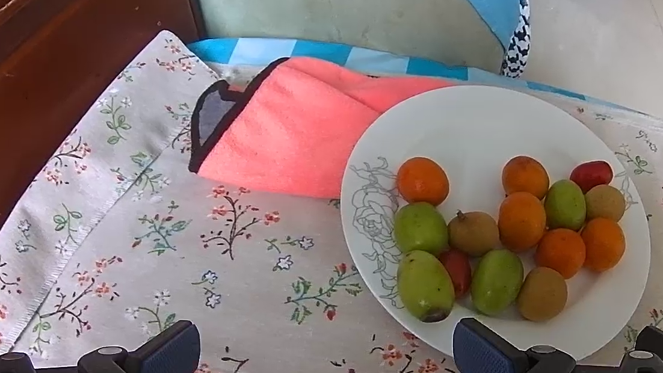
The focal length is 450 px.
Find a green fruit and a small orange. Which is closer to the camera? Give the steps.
Green fruit: at (425, 286), depth ≈ 21.1 cm
Small orange: at (422, 180), depth ≈ 24.9 cm
Compare the depths: 21.1 < 24.9
Closer: green fruit
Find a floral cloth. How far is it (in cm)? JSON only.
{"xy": [118, 243], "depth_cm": 28.4}
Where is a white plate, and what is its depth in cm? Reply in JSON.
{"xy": [472, 129], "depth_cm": 30.1}
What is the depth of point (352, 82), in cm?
34.4
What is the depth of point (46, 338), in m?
0.245
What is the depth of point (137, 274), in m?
0.267
